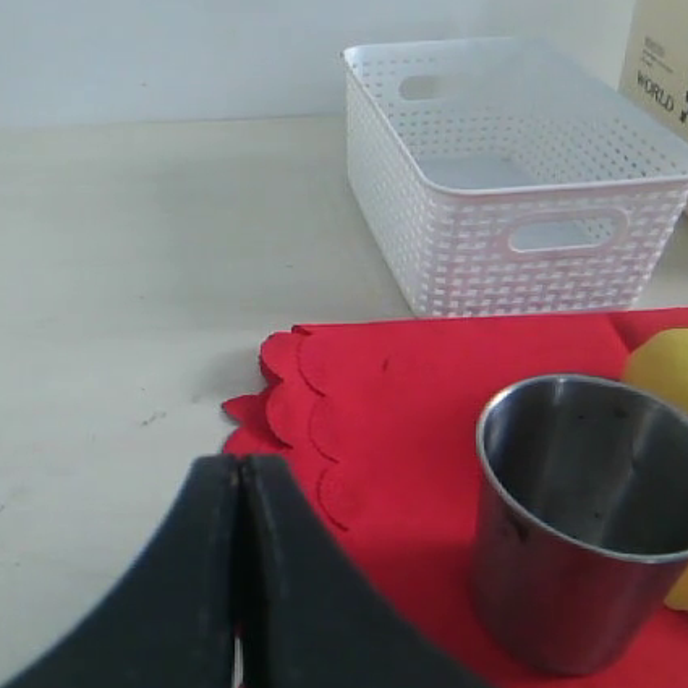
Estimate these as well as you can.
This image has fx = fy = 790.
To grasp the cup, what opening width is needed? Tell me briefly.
Edge to edge, the cup spans 3.9 inches.
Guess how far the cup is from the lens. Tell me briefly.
In this image, the depth of the cup is roughly 11.5 inches.
